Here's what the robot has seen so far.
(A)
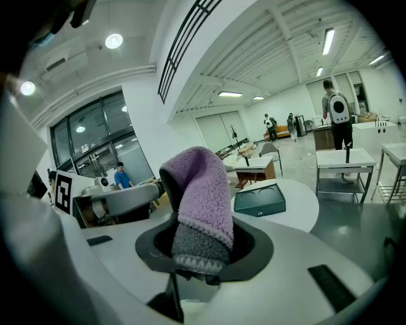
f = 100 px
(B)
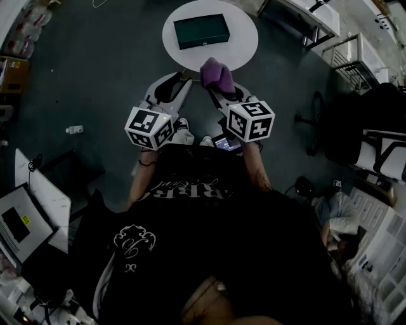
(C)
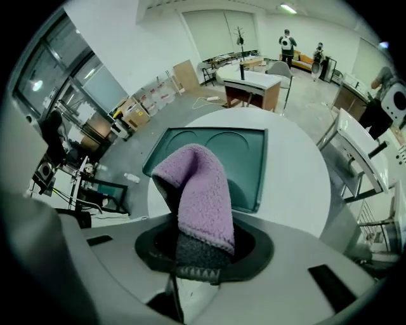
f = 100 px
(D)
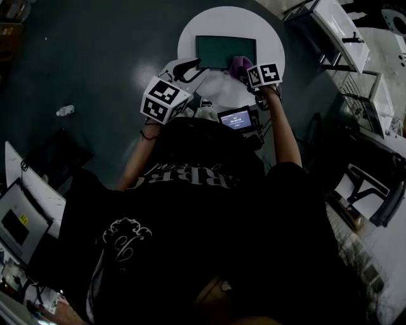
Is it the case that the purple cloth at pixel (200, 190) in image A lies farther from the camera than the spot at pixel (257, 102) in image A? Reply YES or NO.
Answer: NO.
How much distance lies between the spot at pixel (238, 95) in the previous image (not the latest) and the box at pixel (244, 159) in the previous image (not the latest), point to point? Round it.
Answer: Looks like 1.5 meters.
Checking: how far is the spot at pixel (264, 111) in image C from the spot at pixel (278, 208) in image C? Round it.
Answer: About 0.3 meters apart.
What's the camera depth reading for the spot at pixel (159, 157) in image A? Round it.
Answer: Maybe 3.2 meters.
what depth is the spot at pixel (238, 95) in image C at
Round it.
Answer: Its depth is about 1.2 meters.
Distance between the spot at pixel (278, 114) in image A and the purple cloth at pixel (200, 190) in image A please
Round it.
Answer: Looks like 6.3 meters.
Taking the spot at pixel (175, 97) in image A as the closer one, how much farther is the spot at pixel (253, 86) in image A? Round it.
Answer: by 1.0 meters
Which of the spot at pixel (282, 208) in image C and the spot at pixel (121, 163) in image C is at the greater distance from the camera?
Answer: That's the spot at pixel (121, 163) in image C.
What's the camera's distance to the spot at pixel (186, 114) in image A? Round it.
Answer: Estimated at 3.7 meters.
